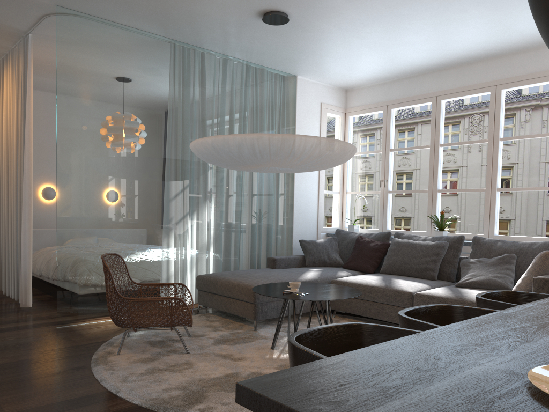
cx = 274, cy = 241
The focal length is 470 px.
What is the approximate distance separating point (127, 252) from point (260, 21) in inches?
97.8

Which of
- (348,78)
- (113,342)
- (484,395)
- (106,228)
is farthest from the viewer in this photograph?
(348,78)

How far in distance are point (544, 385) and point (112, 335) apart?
3.59m

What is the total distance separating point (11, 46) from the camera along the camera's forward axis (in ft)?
16.8

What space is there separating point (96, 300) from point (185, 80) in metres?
2.38

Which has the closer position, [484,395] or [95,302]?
[484,395]

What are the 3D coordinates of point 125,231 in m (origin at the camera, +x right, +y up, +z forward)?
(-1.44, 0.10, 4.57)

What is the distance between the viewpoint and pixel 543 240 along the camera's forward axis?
186 inches

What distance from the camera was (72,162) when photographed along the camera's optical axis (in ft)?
13.8

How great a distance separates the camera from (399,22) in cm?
425

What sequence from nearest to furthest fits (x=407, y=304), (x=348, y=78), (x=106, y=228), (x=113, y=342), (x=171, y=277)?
(x=113, y=342)
(x=407, y=304)
(x=106, y=228)
(x=171, y=277)
(x=348, y=78)

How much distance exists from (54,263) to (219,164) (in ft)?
8.14

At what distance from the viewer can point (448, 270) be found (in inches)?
186

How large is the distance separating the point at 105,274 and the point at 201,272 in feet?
6.01

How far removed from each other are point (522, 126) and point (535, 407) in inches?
2470

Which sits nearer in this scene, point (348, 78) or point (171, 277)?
point (171, 277)

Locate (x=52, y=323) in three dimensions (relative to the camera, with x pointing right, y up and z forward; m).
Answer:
(-2.05, -0.75, 4.37)

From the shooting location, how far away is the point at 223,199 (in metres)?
5.31

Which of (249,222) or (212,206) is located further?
(249,222)

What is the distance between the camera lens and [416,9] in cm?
397

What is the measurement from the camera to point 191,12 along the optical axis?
13.5 feet

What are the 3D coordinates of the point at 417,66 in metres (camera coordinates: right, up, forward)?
(1.66, 2.02, 5.48)

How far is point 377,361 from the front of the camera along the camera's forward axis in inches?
48.5
